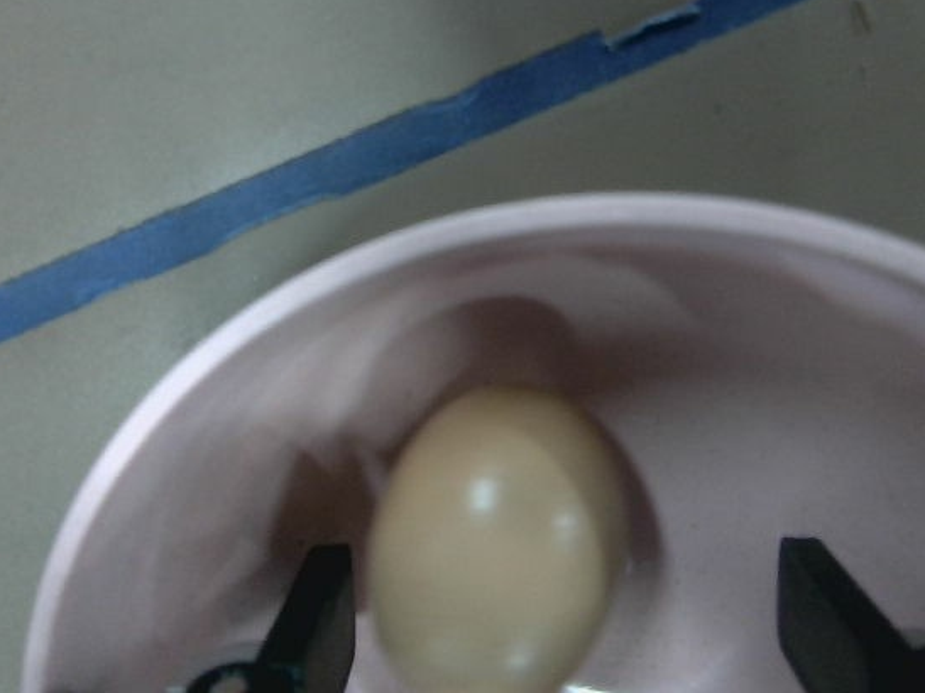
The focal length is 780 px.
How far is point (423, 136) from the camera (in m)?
0.147
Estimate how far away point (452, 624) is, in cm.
14.2
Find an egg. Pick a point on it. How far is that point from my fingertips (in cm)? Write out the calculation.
Where the fingertips would meet: pixel (562, 571), depth ≈ 16.0 cm
Egg: pixel (489, 543), depth ≈ 14.4 cm
Forward = object depth - fingertip depth = 14.4 - 16.0 = -1.6 cm
Right of the fingertips ≈ -1.5 cm
Down from the fingertips ≈ -1.1 cm
Straight-line distance = √(forward² + right² + down²) = √((-1.6)² + (-1.5)² + (-1.1)²) = 2.5 cm
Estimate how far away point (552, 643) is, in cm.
14.5
